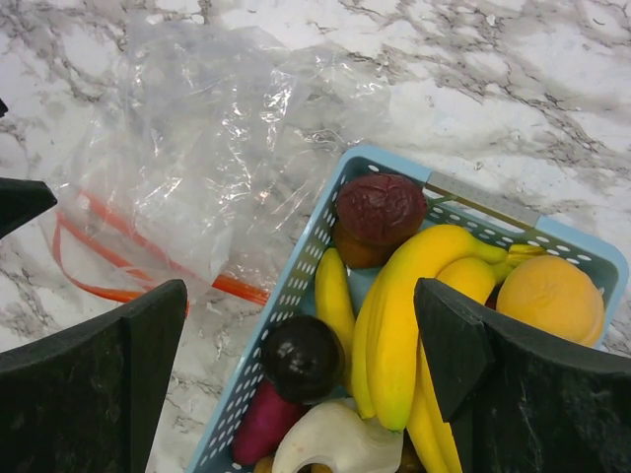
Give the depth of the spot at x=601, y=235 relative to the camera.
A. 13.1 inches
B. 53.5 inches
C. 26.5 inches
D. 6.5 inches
A
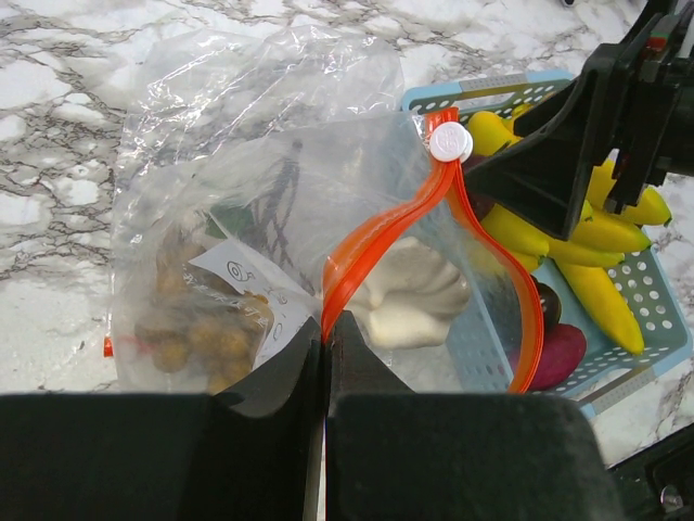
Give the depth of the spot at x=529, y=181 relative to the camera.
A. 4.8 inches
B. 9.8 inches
B
